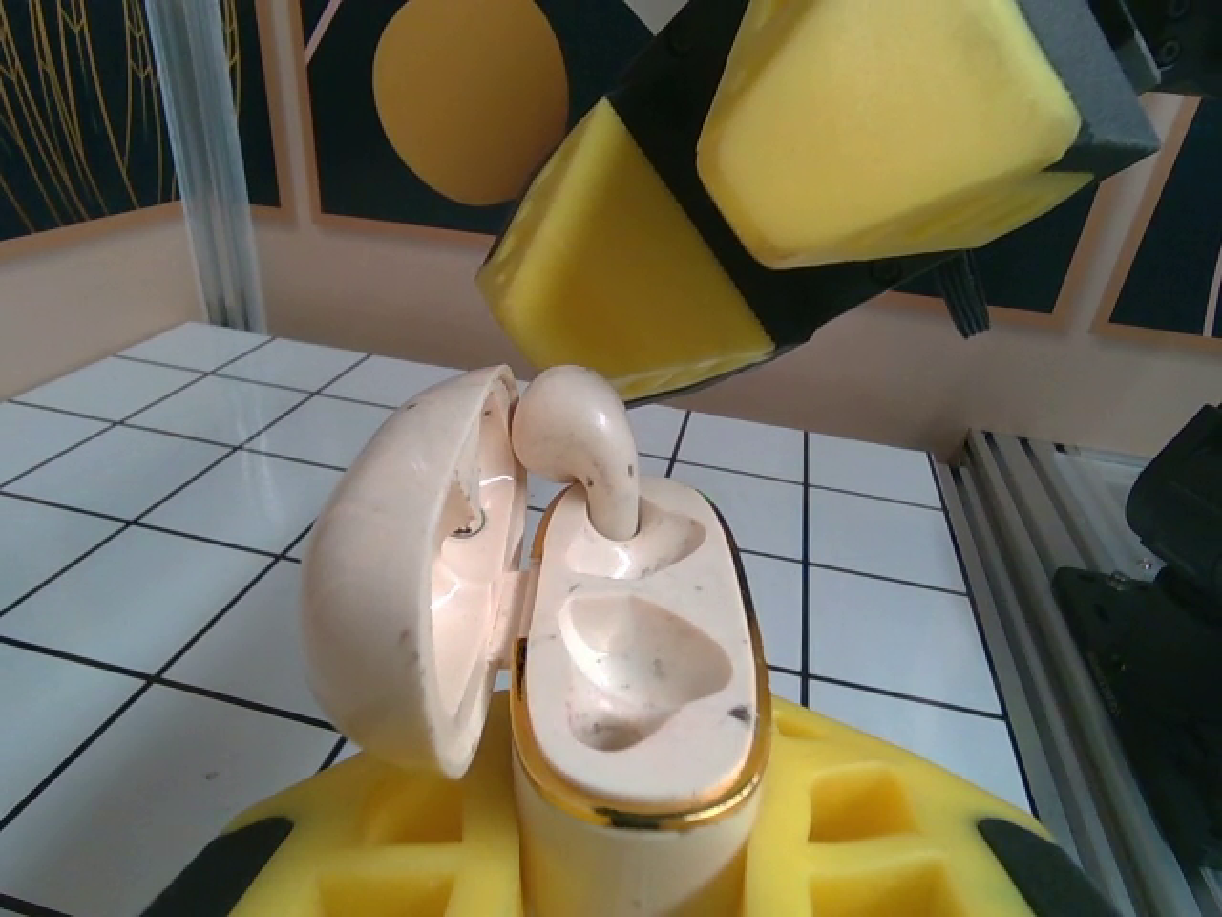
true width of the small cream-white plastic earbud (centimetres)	1.1
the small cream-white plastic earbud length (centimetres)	1.8
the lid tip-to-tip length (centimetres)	3.6
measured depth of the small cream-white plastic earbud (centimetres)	8.7
